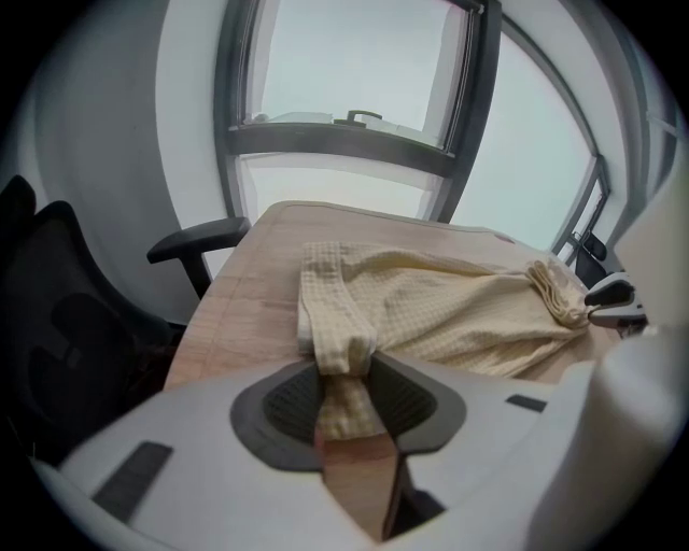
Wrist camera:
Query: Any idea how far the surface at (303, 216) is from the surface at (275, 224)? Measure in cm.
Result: 5.6 cm
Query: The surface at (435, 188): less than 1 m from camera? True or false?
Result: true
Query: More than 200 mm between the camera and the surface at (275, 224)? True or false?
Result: true
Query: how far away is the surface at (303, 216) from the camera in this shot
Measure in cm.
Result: 28.8 cm
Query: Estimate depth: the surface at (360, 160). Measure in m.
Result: 0.549 m
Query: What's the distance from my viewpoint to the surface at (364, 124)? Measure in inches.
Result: 18.5 in
